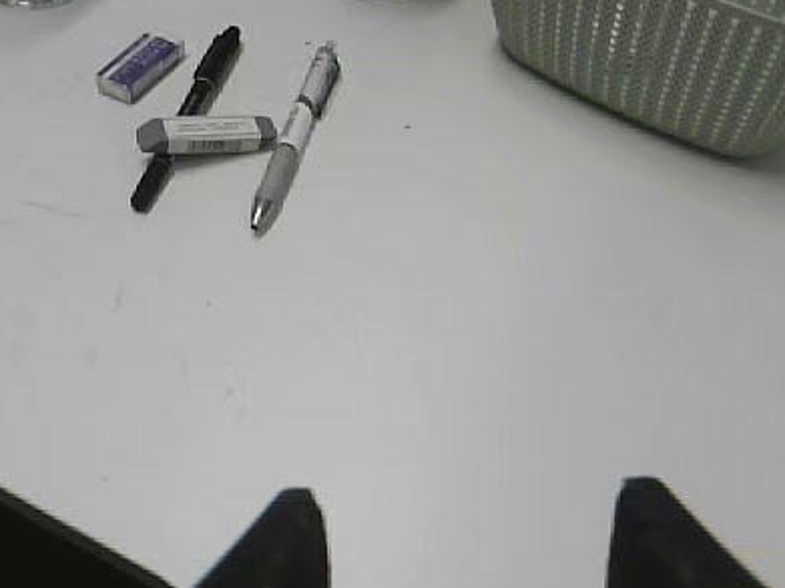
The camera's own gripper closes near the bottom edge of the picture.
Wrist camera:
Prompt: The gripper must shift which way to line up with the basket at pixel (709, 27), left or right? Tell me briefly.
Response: Right, judging by the image.

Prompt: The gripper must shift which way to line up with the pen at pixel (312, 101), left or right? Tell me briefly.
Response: Left, judging by the image.

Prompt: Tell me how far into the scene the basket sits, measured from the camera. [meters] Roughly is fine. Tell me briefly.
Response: Maybe 0.46 metres.

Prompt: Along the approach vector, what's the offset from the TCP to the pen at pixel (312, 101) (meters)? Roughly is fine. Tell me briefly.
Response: 0.41 metres from the fingertips.

